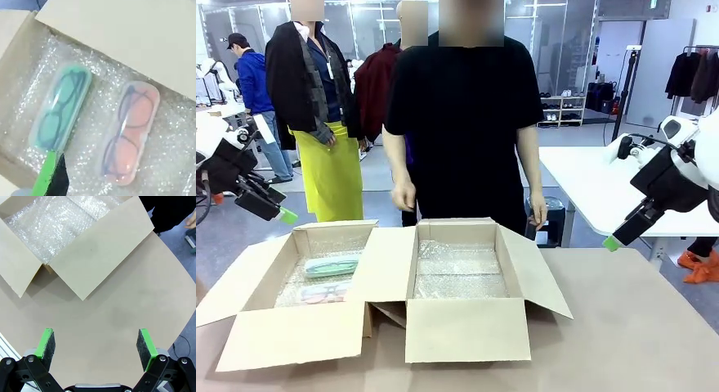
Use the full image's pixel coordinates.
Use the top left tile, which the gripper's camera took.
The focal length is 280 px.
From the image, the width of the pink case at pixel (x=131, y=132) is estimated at 5.6 cm.
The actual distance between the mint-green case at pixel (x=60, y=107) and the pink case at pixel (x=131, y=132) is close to 12.4 cm.
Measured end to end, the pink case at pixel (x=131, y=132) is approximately 16.9 cm.
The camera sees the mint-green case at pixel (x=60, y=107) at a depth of 44.8 cm.
